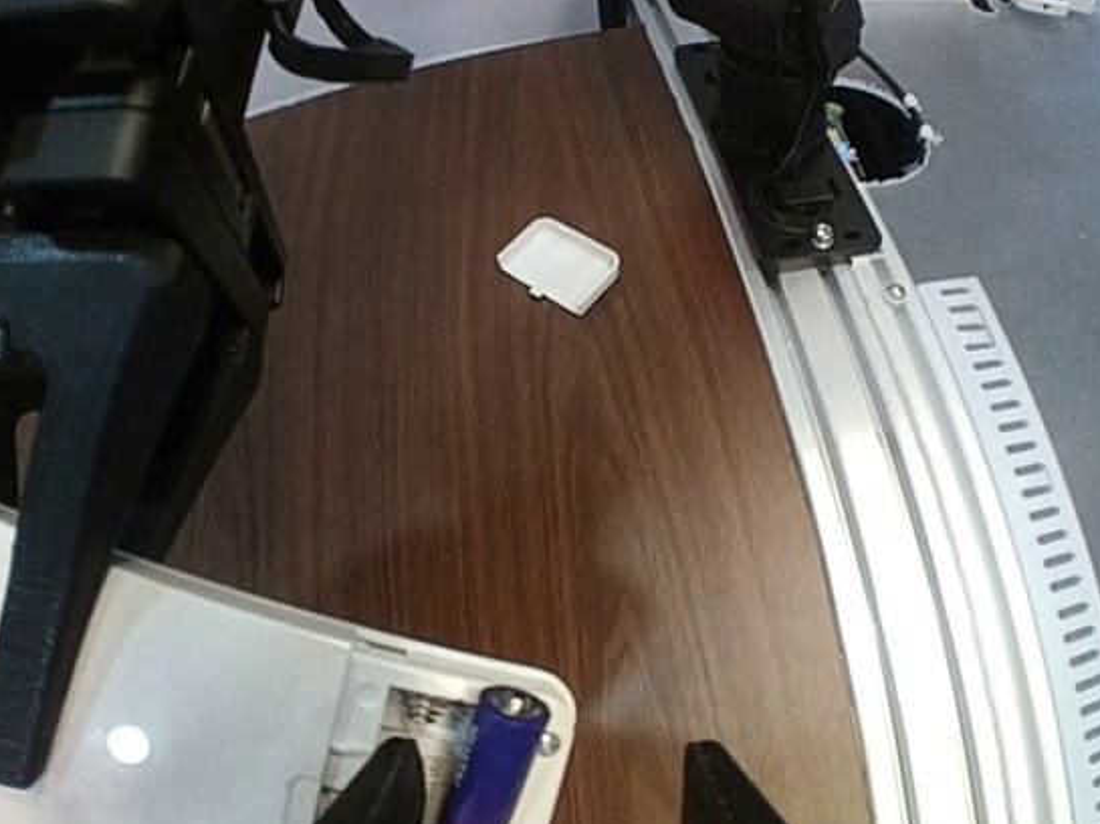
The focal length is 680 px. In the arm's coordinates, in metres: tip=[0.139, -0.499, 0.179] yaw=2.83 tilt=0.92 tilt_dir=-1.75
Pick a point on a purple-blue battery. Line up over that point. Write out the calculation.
Purple-blue battery: at (511, 722)
Where the gripper would land: (550, 772)
Gap right in the picture ~ -0.003 m
Gap up in the picture ~ 0.007 m
Picture right, in the arm's axes = (cos(yaw), sin(yaw)) = (cos(2.83), sin(2.83)) = (-0.952, 0.307)
Picture up, in the arm's axes = (-sin(yaw), cos(yaw)) = (-0.307, -0.952)
Move = gap right * picture right + gap up * picture up = -0.003 * (-0.952, 0.307) + 0.007 * (-0.307, -0.952) = (0.001, -0.008) m
New position = tip + move = (0.139, -0.499) + (0.001, -0.008) = (0.140, -0.507) m
Distance to move = sqrt(0.001**2 + (-0.008)**2) = 0.008 m
Lined up before moving (within 0.02 m)? 0.008 < 0.02, so yes
